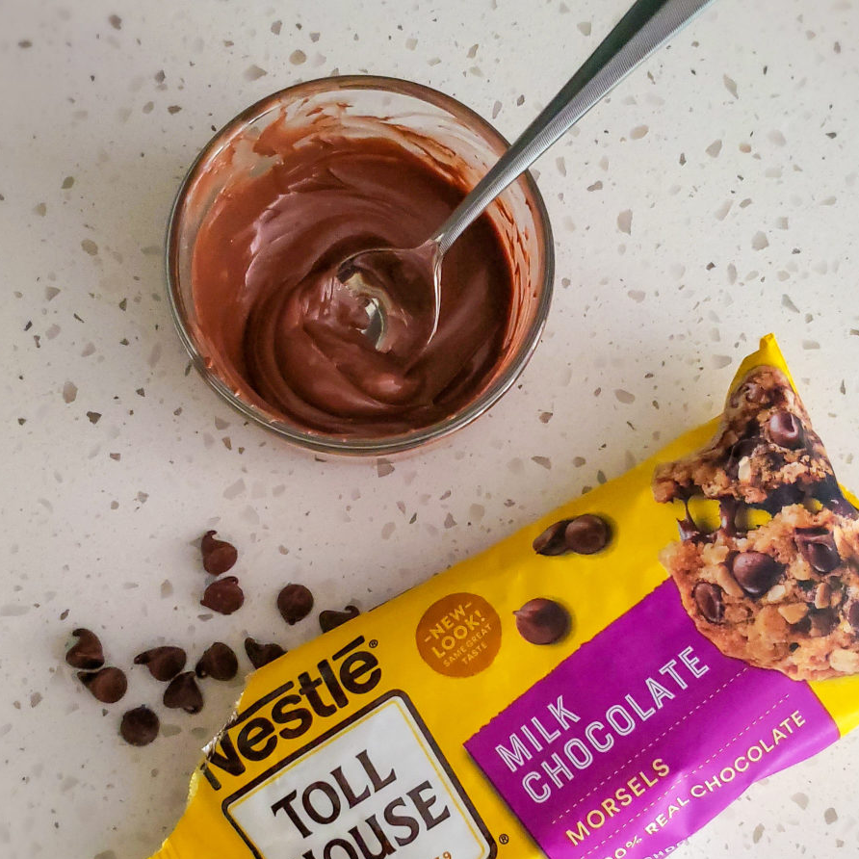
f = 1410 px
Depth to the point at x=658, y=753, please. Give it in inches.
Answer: The depth of the point at x=658, y=753 is 14.1 inches.
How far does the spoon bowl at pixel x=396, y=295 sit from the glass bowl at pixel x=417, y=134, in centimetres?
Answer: The straight-line distance between the glass bowl at pixel x=417, y=134 and the spoon bowl at pixel x=396, y=295 is 4.6 centimetres.
